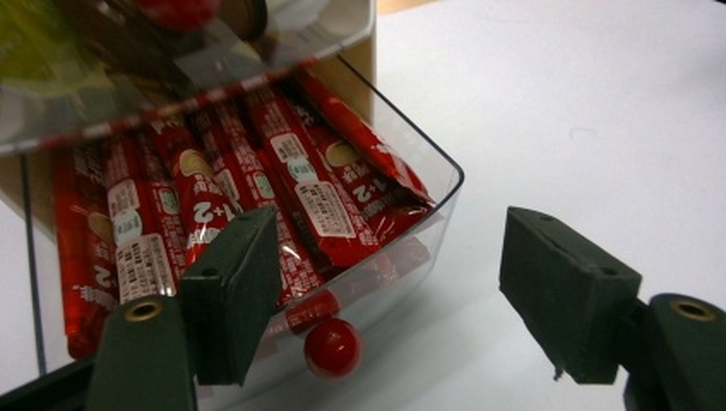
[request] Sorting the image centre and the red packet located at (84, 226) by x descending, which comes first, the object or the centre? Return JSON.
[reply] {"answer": "the centre"}
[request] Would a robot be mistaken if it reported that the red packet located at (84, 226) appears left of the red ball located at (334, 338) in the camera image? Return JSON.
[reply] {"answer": "no"}
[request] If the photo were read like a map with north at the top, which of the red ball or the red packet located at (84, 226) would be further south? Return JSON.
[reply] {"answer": "the red ball"}
